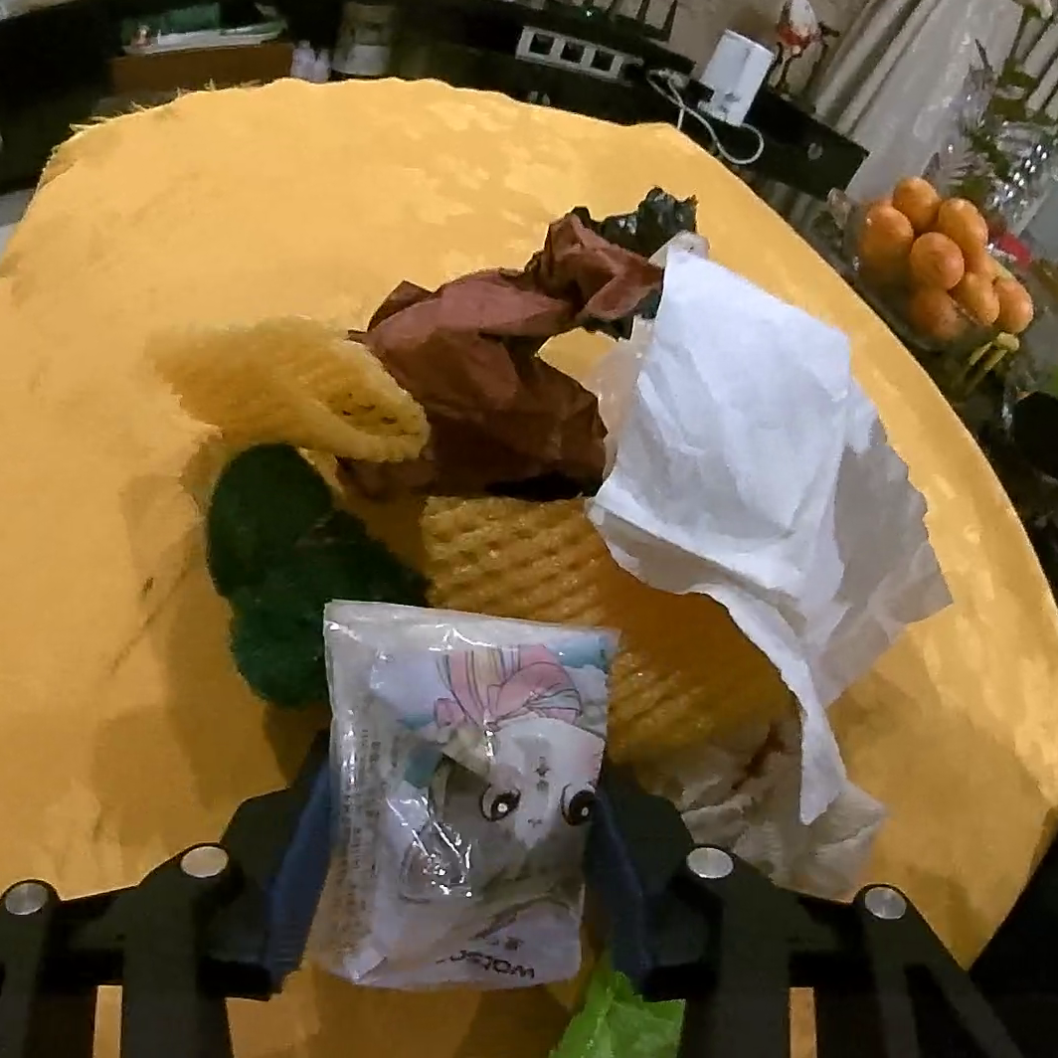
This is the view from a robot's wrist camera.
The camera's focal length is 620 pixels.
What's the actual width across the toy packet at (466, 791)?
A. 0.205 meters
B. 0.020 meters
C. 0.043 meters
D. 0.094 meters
C
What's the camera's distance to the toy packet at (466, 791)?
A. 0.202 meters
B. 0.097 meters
B
